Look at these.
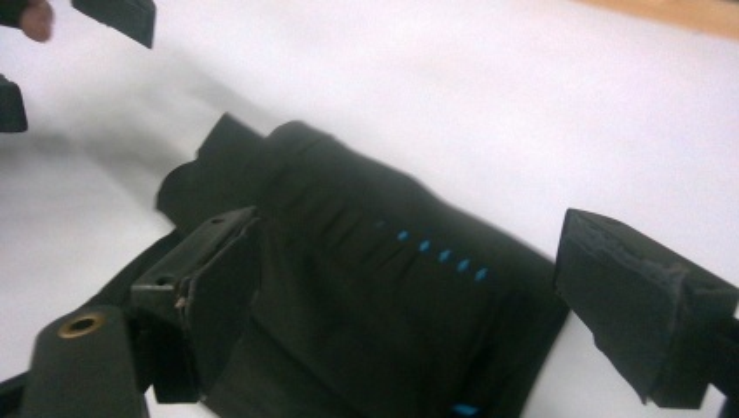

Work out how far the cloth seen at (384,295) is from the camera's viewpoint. In camera coordinates, the cloth seen at (384,295) has a depth of 18.9 centimetres.
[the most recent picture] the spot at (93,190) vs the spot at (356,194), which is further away Between the spot at (93,190) and the spot at (356,194), the one lying at greater depth is the spot at (93,190).
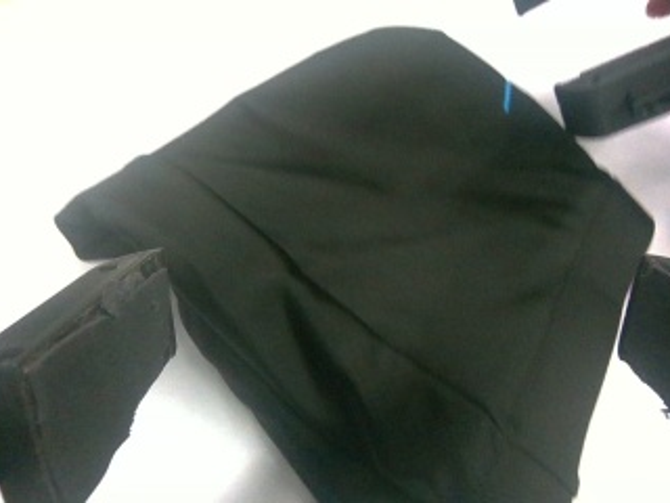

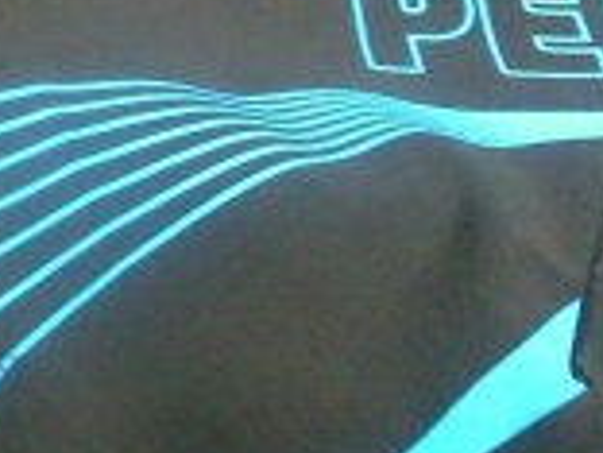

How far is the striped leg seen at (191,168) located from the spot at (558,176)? A straight line from the striped leg seen at (191,168) to the spot at (558,176) would be 8.2 centimetres long.
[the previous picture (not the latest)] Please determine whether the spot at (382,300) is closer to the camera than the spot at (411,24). Yep.
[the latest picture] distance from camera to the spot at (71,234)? The spot at (71,234) appears at a camera distance of 15.4 centimetres.
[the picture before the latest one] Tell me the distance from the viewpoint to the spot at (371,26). The range from the camera to the spot at (371,26) is 27.7 centimetres.
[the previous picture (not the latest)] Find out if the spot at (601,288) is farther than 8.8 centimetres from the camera Yep.
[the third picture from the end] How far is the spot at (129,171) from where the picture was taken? Along the camera's viewing axis, the spot at (129,171) is 26.8 centimetres out.
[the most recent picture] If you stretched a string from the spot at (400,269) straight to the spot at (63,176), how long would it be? The segment joining the spot at (400,269) and the spot at (63,176) has a length of 6.7 centimetres.
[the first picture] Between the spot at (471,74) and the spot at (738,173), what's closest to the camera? Out of the spot at (471,74) and the spot at (738,173), closest to the camera is the spot at (738,173).
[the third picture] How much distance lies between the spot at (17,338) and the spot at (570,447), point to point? The actual distance between the spot at (17,338) and the spot at (570,447) is close to 9.4 centimetres.
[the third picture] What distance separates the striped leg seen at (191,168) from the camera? Along the camera's viewing axis, the striped leg seen at (191,168) is 16.8 centimetres out.
